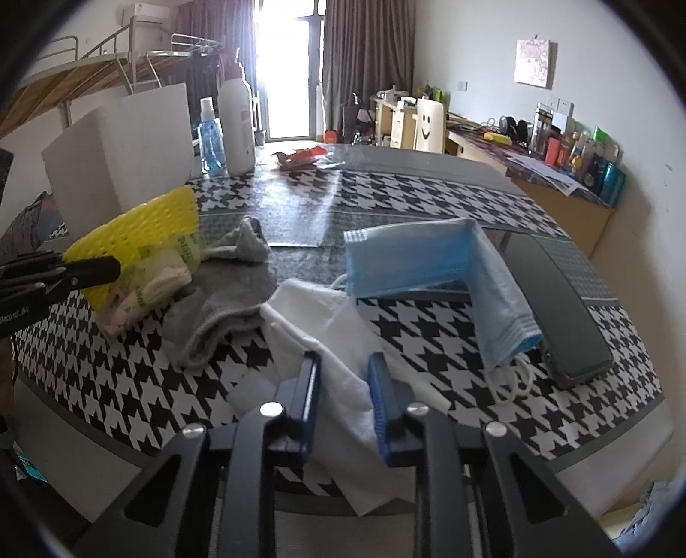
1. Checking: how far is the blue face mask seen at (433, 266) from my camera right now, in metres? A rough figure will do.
It's 0.16 m away.
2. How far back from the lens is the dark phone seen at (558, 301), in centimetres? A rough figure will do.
That's 15 cm.
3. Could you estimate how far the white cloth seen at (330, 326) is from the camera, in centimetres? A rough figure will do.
I'd say 12 cm.
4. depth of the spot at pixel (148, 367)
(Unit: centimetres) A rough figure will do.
Estimated at 12 cm.
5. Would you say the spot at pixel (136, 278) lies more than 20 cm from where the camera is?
No.
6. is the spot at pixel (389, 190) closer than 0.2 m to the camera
No.
